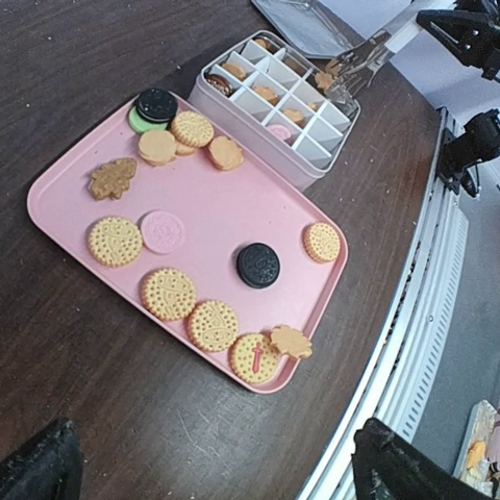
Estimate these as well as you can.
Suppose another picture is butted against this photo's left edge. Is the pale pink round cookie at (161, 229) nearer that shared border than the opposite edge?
Yes.

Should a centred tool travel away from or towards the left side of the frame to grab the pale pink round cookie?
Towards.

